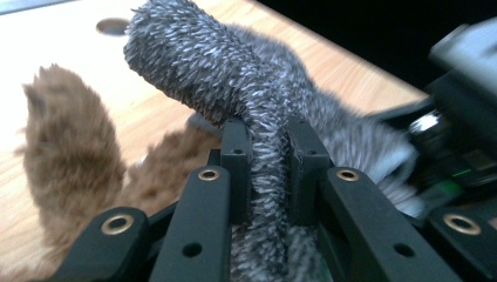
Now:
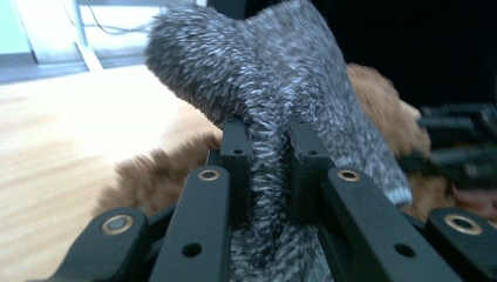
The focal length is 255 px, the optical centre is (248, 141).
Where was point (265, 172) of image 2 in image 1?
moved
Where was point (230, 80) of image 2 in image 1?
moved
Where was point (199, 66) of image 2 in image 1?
moved
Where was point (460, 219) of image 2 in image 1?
on the gripper
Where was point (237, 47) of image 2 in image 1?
moved
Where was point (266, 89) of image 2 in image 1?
moved
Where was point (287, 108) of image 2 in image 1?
moved
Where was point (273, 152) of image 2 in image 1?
moved
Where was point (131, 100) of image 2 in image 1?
out of view
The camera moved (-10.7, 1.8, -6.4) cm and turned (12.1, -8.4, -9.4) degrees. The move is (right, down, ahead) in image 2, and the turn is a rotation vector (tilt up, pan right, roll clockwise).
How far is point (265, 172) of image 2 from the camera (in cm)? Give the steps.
In image 1: it moved, so can't triangulate
Depth by eye ≈ 9.4 cm
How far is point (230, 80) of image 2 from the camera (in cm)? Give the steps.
In image 1: it moved, so can't triangulate
Depth by eye ≈ 10.2 cm
